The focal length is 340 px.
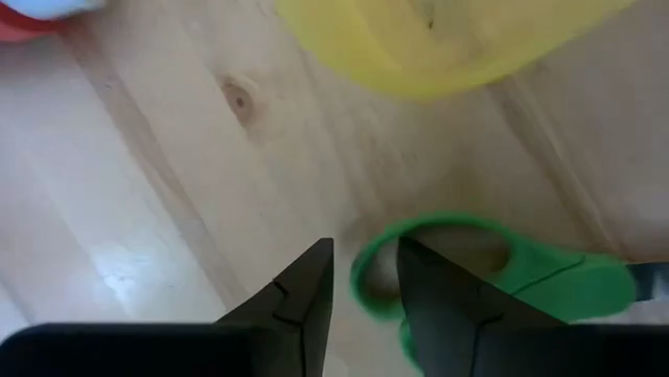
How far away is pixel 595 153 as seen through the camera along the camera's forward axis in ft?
0.307

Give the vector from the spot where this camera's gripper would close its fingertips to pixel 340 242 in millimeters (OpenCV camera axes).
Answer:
(-9, -2, 4)

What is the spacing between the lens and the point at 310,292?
0.069m

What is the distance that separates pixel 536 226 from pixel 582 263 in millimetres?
15

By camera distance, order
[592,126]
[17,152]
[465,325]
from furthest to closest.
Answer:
1. [17,152]
2. [592,126]
3. [465,325]

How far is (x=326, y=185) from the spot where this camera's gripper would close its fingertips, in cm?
2.5

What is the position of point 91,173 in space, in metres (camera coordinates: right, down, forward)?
(-0.095, -0.007, 0.130)

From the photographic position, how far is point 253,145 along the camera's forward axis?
11.4 centimetres

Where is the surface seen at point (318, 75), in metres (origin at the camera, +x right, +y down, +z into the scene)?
(-0.006, -0.036, 0.106)

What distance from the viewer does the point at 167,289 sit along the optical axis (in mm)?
132

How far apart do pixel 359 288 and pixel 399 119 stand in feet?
0.187

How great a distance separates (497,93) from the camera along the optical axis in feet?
0.315

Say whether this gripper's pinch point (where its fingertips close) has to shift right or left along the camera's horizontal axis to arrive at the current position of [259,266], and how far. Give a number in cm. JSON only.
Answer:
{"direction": "left", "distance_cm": 3.8}

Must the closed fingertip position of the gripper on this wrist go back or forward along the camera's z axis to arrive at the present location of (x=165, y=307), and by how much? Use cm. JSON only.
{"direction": "forward", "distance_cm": 2.4}

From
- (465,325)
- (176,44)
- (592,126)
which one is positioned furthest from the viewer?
(176,44)

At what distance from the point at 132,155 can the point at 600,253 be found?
0.158 meters

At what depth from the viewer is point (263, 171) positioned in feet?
0.377

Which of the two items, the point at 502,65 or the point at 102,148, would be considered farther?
the point at 102,148

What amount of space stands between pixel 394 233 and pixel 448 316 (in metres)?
0.042

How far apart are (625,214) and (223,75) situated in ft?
0.422

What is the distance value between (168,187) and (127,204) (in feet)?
0.067

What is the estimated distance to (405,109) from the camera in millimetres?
102

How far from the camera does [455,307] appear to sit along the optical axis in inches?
2.60

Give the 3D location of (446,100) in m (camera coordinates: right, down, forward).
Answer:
(0.032, -0.027, 0.099)

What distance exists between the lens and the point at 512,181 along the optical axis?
0.326 feet

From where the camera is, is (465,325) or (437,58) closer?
(465,325)
